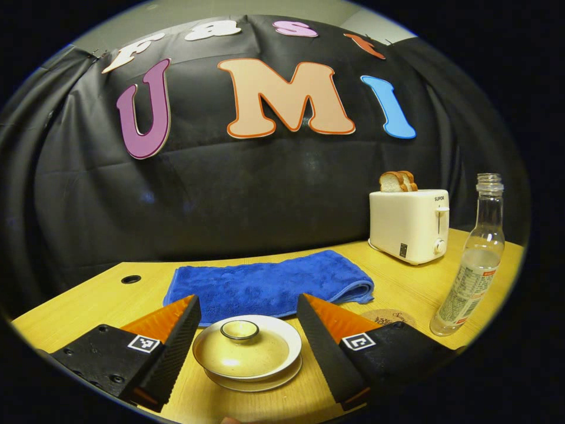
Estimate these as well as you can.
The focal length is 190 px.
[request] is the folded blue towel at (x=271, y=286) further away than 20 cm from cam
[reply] Yes.
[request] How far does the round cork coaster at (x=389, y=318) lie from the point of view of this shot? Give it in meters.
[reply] Approximately 0.18 m.
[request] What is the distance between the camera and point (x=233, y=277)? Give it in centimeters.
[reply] Approximately 29 cm.
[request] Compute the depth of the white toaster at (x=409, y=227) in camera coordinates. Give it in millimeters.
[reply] Approximately 310 mm.
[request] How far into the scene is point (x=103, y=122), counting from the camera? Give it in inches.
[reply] Approximately 13 in.
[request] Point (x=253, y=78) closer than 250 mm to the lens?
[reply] No.
